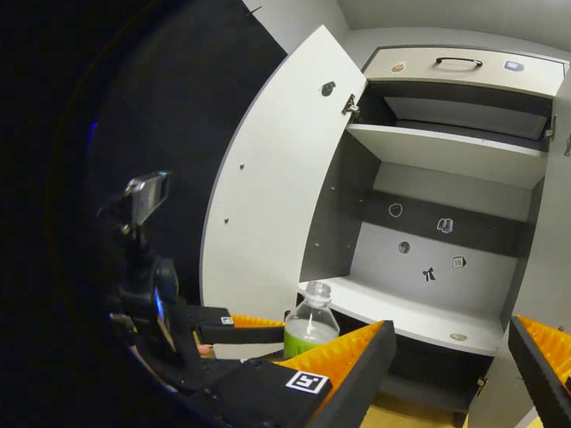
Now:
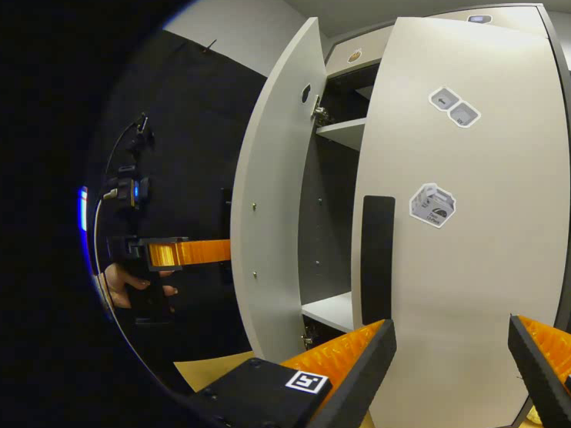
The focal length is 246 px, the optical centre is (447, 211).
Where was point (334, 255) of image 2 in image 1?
[331, 241]
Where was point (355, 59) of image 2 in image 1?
[399, 71]
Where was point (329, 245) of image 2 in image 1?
[330, 231]
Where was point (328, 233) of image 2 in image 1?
[332, 220]
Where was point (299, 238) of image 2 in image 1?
[310, 219]
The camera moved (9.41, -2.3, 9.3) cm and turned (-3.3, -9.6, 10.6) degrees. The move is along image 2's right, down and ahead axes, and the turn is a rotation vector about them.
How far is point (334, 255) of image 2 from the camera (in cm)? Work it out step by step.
Match in image 1: (331, 241)
Lens distortion: too large to triangulate
Depth ≈ 55.8 cm
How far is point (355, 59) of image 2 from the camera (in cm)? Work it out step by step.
Match in image 1: (399, 71)
Lens distortion: too large to triangulate
Depth ≈ 42.1 cm
